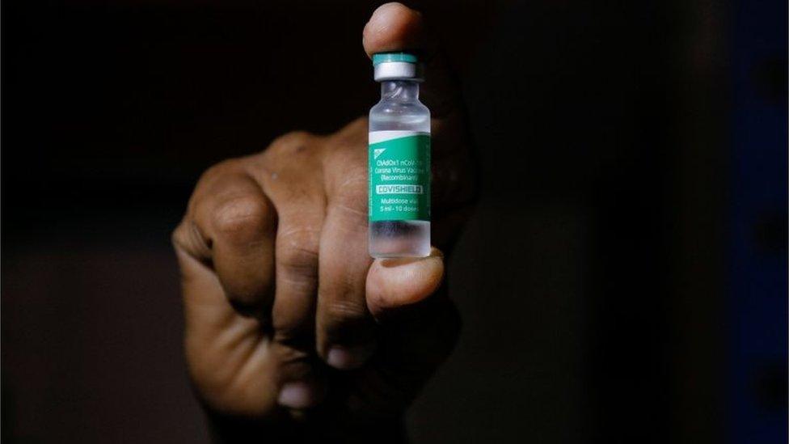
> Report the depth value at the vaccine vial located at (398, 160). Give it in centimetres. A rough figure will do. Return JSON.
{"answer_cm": 33}
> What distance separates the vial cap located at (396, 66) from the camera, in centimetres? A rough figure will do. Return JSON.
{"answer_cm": 33}
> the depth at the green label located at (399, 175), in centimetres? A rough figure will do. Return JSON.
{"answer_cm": 33}
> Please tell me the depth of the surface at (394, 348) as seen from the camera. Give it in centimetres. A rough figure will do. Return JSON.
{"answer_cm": 39}
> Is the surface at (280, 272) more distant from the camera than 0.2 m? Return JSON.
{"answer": true}
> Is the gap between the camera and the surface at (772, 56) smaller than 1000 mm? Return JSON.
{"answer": true}
